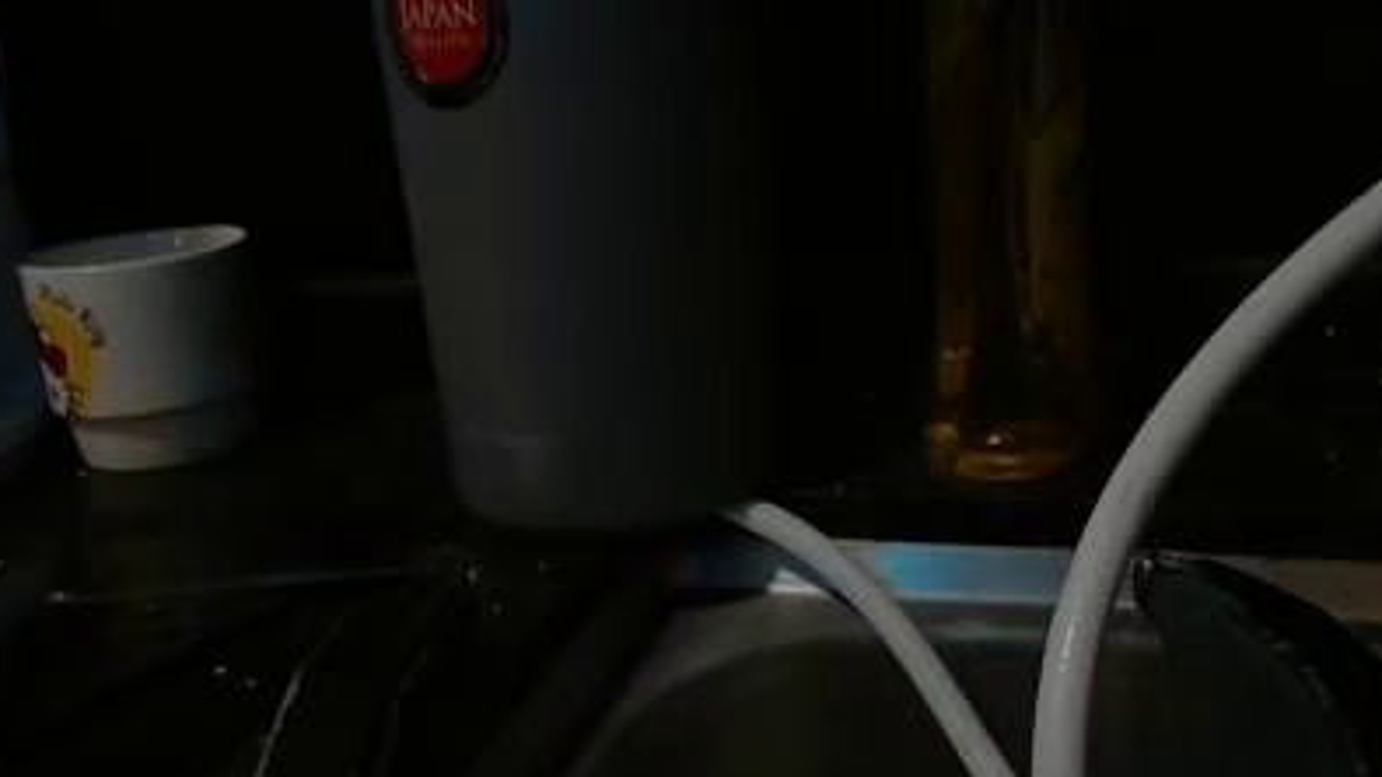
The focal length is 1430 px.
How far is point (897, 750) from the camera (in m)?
0.426
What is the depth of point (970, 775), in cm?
42.3
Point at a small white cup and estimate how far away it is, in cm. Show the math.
Position in the image: (134, 313)
Endpoints: (42, 358), (251, 341)
Apparent size = √((251 − 42)² + (358 − 341)²) = 210 px
Actual size ≈ 7.5 cm
Depth = focal length × actual size / apparent size = 1430 × 7.5 / 210 = 51.1 cm
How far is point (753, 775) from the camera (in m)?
0.417
